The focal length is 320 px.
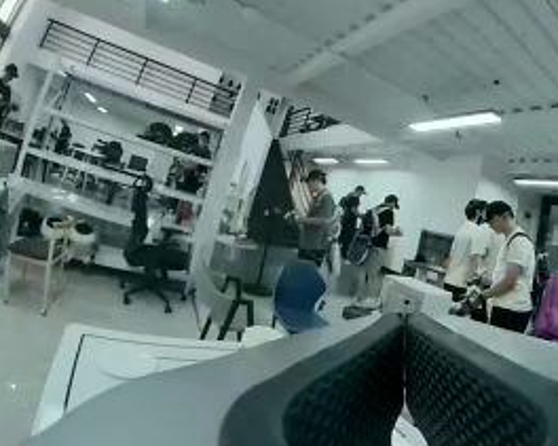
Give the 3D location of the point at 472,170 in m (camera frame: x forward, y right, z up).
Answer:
(4.546, 3.137, 0.817)

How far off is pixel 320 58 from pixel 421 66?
1.168 metres

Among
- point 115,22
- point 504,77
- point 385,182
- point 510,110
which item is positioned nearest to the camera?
point 504,77

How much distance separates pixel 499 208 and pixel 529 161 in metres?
3.625

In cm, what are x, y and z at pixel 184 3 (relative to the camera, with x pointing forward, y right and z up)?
(318.4, -119.9, 231.9)

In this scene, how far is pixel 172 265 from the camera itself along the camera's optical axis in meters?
3.409

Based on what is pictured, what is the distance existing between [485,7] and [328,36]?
67.15 inches

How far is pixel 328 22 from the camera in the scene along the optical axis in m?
2.700

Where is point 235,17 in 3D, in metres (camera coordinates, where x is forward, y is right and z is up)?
(3.215, -0.610, 2.190)

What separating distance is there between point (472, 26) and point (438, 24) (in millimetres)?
295

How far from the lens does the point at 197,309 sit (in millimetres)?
3553

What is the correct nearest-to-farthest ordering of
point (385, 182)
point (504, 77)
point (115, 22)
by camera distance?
point (504, 77), point (115, 22), point (385, 182)

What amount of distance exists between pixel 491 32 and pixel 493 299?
2.165 meters

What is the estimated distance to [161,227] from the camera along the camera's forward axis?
372.3cm

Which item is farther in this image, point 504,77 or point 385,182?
point 385,182

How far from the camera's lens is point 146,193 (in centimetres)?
336.3

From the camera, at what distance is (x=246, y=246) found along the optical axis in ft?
12.838

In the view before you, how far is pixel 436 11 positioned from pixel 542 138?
322.9 centimetres

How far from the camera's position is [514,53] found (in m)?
1.998

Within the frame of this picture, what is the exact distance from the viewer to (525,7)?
4.730ft

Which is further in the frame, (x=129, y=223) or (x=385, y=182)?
(x=385, y=182)

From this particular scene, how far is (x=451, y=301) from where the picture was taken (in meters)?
1.963
